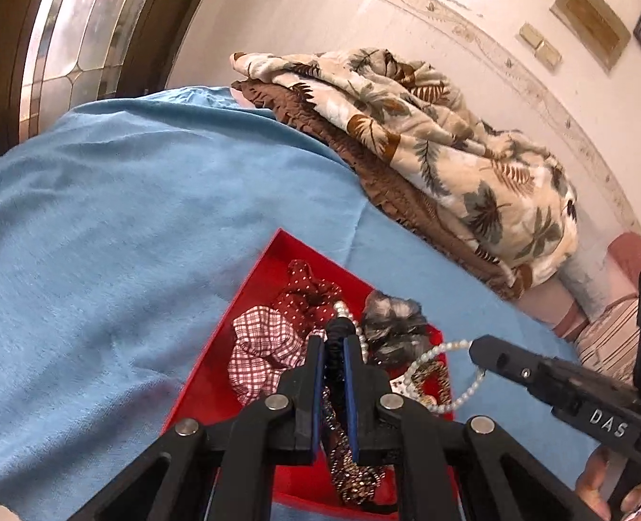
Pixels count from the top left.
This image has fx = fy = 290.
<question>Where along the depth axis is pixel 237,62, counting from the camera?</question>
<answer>About 64.1 centimetres</answer>
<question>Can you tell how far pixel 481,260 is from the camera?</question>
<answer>About 61.9 centimetres</answer>
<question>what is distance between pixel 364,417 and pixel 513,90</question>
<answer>About 101.5 centimetres</answer>
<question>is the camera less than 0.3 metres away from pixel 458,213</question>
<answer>No</answer>
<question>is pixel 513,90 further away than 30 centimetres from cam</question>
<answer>Yes</answer>
